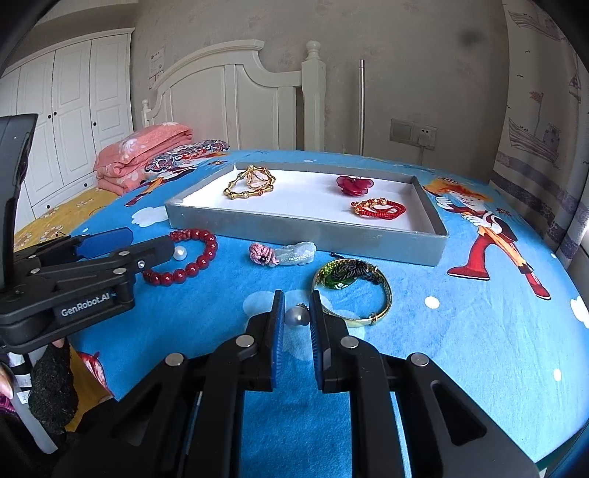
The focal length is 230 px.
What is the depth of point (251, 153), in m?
0.517
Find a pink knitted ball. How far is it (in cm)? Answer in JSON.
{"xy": [262, 254], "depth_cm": 17.6}
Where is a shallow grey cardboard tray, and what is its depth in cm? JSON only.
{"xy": [295, 228], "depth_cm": 19.2}
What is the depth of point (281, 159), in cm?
47.3
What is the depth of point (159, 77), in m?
1.014
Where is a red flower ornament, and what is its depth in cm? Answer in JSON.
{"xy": [353, 184], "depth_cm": 28.0}
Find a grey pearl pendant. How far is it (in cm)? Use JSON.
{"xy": [297, 317], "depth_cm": 11.3}
